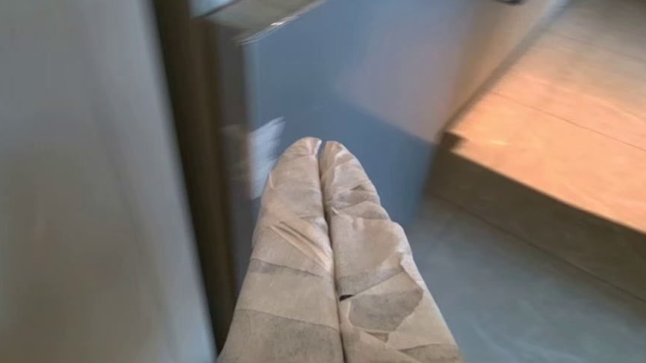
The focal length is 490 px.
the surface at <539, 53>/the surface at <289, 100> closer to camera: the surface at <289, 100>
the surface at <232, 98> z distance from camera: 0.48 m
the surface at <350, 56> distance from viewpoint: 0.58 m
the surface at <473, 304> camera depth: 1.19 m
